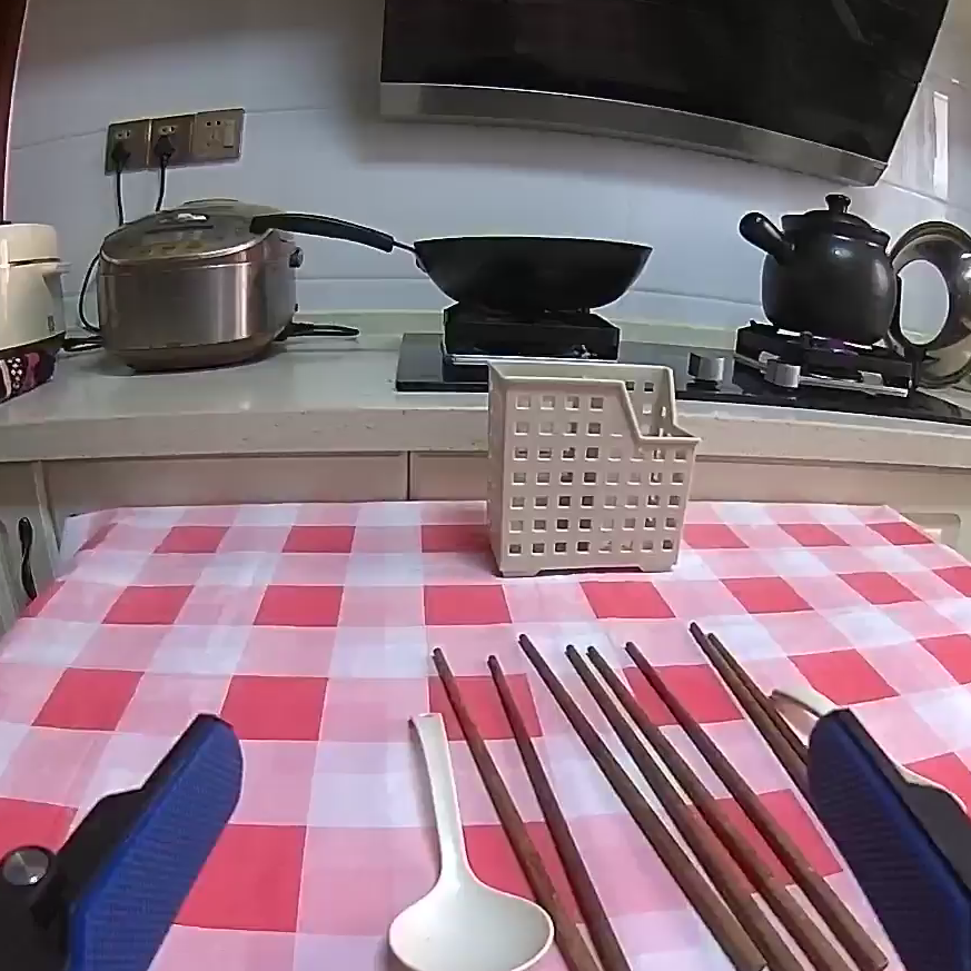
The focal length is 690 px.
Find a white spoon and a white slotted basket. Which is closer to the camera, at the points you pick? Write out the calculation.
White spoon: pixel (468, 933), depth ≈ 21.2 cm
White slotted basket: pixel (592, 456), depth ≈ 47.7 cm
Depths: 21.2 < 47.7
Closer: white spoon
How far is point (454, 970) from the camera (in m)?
0.187
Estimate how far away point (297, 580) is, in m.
0.474
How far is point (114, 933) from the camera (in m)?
0.063
